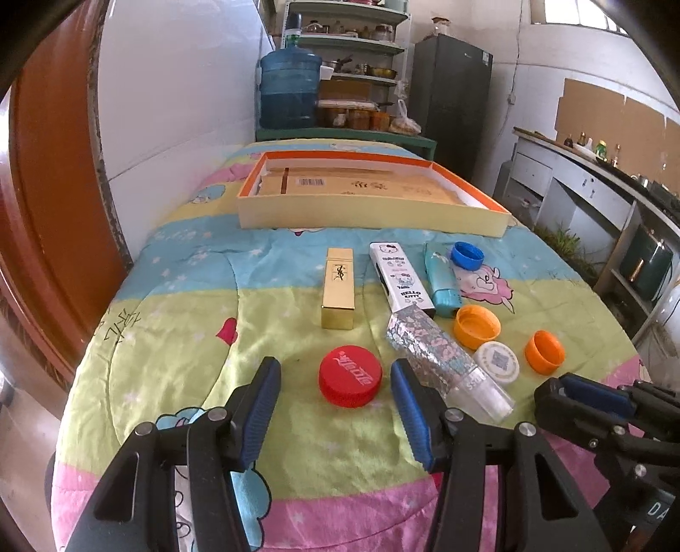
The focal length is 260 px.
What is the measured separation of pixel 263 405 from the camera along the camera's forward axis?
92 mm

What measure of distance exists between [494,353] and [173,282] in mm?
215

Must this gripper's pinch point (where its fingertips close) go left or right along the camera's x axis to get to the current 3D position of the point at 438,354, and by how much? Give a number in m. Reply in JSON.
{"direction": "right", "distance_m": 0.048}

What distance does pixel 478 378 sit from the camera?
10.6 centimetres

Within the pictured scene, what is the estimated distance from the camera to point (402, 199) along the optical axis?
223 millimetres

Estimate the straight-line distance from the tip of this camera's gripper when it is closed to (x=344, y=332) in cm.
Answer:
2.2

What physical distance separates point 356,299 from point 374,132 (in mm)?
1073

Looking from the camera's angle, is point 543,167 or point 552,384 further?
point 543,167

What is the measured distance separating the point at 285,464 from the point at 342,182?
317 mm

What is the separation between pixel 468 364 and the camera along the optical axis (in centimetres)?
11.2

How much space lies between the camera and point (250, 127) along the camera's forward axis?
29.95 inches

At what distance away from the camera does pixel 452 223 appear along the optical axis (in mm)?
247

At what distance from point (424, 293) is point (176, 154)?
1.134 ft

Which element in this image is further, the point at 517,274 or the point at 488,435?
the point at 517,274

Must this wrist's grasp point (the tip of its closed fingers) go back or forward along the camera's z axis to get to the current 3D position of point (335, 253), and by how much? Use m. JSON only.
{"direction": "forward", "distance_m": 0.047}

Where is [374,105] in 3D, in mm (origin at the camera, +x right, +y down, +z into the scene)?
(171, -870, 944)

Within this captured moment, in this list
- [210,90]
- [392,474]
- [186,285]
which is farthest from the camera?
[210,90]

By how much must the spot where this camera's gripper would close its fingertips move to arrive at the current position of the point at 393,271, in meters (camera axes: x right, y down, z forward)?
(0.039, -0.052, 0.045)

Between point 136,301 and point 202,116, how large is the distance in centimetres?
37.3

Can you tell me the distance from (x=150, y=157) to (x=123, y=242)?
0.345 feet

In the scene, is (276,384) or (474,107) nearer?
(276,384)

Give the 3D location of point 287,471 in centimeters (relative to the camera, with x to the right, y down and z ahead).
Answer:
(-2.0, 7.1, 8.8)

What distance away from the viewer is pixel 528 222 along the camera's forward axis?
4.057 feet

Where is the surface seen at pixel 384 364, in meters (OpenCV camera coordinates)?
(0.025, 0.035, 0.133)

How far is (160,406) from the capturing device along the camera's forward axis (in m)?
0.10

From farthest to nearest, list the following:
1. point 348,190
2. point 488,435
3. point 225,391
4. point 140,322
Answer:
point 348,190 → point 140,322 → point 225,391 → point 488,435

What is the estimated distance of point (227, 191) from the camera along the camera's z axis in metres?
0.31
